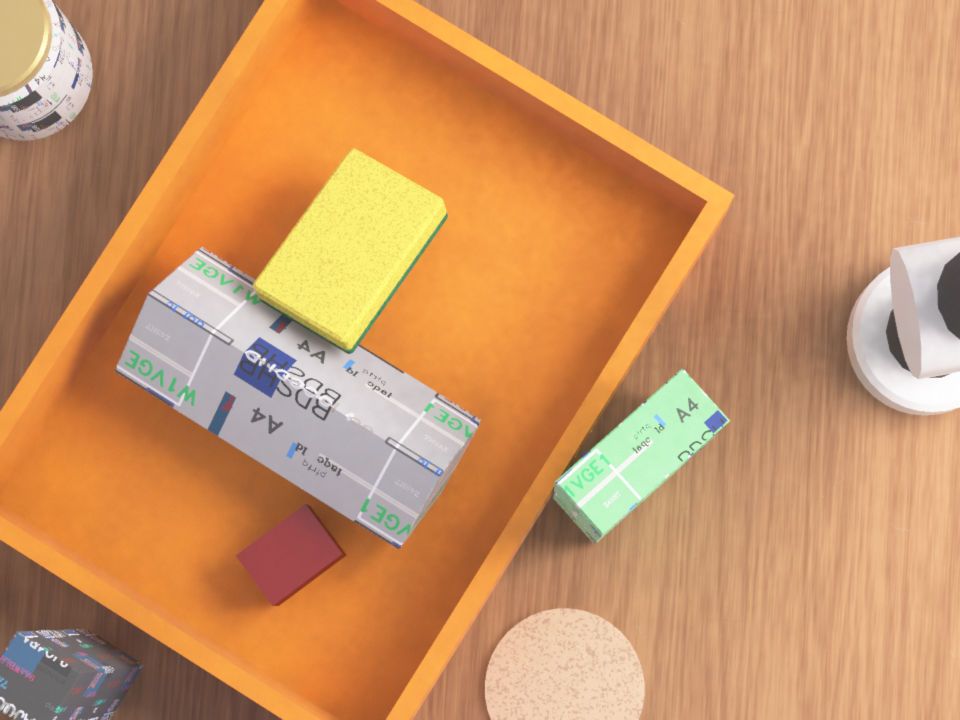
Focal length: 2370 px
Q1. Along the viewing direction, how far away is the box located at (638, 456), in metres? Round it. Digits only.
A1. 1.3

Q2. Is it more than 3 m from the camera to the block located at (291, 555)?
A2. No.

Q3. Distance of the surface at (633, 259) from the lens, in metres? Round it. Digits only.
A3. 1.5

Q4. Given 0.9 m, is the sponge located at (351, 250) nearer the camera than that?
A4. No.

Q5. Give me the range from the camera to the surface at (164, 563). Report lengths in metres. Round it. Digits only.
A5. 1.5

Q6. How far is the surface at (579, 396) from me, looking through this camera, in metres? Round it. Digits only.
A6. 1.5

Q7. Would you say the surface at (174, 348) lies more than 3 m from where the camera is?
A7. No.

